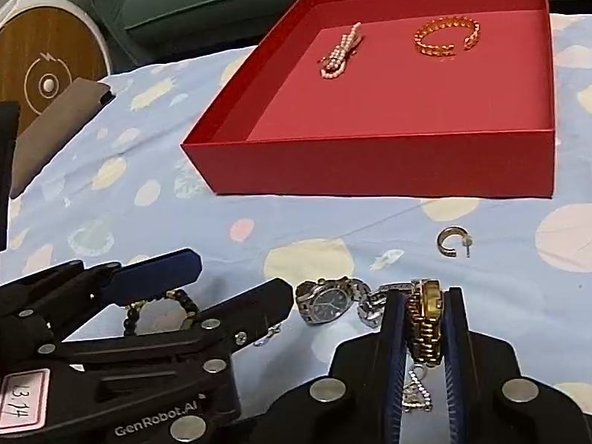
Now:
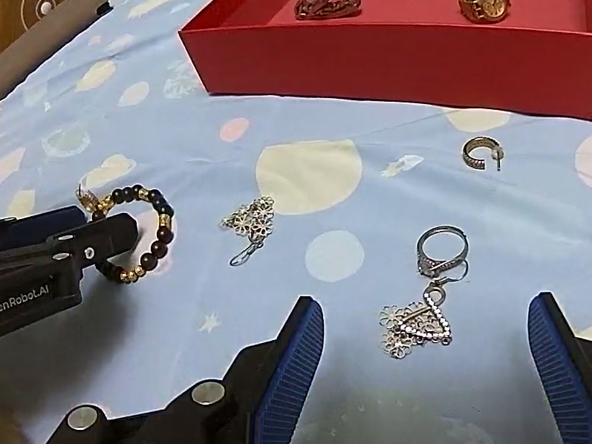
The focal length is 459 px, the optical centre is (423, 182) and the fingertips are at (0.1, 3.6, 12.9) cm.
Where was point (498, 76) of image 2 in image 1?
[464, 168]
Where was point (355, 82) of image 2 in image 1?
[342, 181]
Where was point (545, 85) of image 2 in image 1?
[506, 171]
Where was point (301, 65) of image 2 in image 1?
[293, 169]
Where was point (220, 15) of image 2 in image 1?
[215, 120]
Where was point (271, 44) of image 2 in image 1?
[264, 153]
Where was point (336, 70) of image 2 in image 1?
[324, 172]
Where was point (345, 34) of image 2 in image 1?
[328, 145]
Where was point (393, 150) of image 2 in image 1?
[378, 245]
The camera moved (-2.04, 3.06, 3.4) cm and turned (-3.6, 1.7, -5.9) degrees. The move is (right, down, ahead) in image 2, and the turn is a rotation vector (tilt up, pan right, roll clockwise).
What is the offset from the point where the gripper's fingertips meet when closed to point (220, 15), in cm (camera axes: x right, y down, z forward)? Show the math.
In image 1: (215, 120)
Lens distortion: too large to triangulate
Depth ≈ 26.7 cm
Right of the camera ≈ -13.4 cm
Down from the camera ≈ -11.1 cm
From the fingertips = (right, down, depth) − fingertips = (-13.4, -11.1, 26.7) − (0.1, 3.6, 12.9) = (-13.5, -14.7, 13.8) cm
Would the fingertips close on that exact spot? no
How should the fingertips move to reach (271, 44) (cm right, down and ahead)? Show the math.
In image 1: (264, 153)
Lens distortion: too large to triangulate
Depth ≈ 22.7 cm
Right of the camera ≈ -8.1 cm
Down from the camera ≈ -7.4 cm
From the fingertips = (right, down, depth) − fingertips = (-8.1, -7.4, 22.7) − (0.1, 3.6, 12.9) = (-8.2, -11.0, 9.8) cm
Would the fingertips close on that exact spot? no
